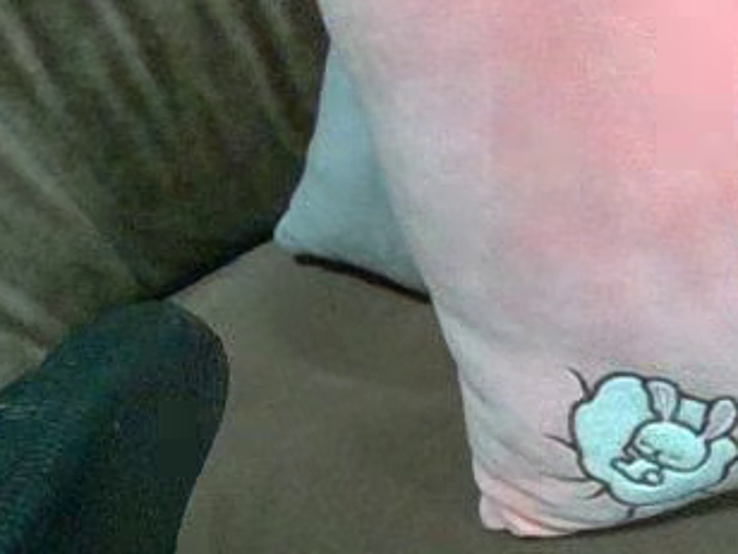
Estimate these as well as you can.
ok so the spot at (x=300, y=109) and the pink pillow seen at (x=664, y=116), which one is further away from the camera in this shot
The spot at (x=300, y=109).
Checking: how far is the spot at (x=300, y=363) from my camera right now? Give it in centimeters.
61.2 centimeters.
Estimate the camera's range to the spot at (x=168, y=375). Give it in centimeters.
8.8 centimeters.
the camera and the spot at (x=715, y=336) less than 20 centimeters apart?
No.
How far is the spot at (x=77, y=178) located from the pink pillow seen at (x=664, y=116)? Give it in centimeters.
39.8 centimeters.
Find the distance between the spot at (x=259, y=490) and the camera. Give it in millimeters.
551 millimeters.
